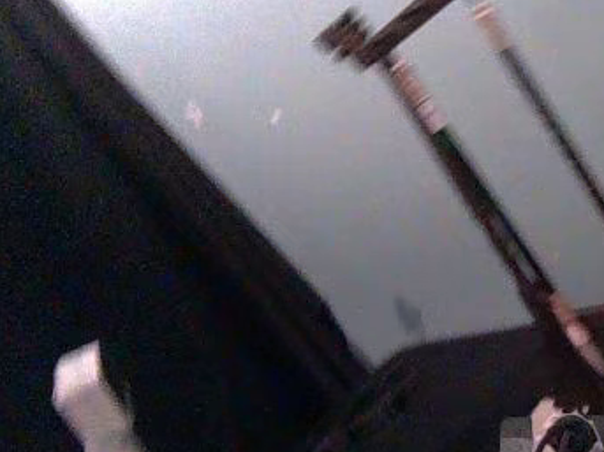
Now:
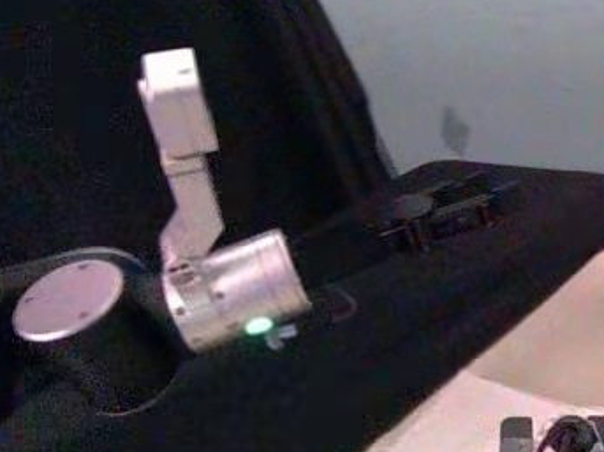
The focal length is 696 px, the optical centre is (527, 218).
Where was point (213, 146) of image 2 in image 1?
[126, 425]
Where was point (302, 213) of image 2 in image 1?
[291, 431]
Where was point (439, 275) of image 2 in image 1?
out of view
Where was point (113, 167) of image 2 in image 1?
hidden
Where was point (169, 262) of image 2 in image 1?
out of view
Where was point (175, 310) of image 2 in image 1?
out of view
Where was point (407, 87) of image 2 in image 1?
[358, 288]
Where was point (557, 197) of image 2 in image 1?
[504, 358]
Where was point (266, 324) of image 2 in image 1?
out of view
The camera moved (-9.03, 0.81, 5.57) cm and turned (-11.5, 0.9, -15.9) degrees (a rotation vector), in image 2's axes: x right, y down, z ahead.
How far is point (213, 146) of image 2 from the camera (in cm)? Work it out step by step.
In image 1: (126, 425)
Lens distortion: small
With the camera's turn undone = (126, 425) rotated by (11.5, -0.9, 15.9) degrees = (99, 167)
Parallax in x = 99 - 213 = -114 px
Pixels from centre = 99 - 527 = -428 px
Depth = (focal length × move right - pixels from centre × move ahead) / parallax = (696 × (-9.03) - (-428) × 5.57) / (-114) = (-6284.88 - (-2383.96)) / (-114) = -3900.92 / (-114) = 34.2 cm
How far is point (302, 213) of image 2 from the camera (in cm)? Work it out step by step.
In image 1: (291, 431)
Lens distortion: small
With the camera's turn undone = (291, 431) rotated by (11.5, -0.9, 15.9) degrees = (257, 216)
Parallax in x = 257 - 302 = -45 px
Pixels from centre = 257 - 527 = -270 px
Depth = (focal length × move right - pixels from centre × move ahead) / parallax = (696 × (-9.03) - (-270) × 5.57) / (-45) = (-6284.88 - (-1503.9)) / (-45) = -4780.98 / (-45) = 106.2 cm
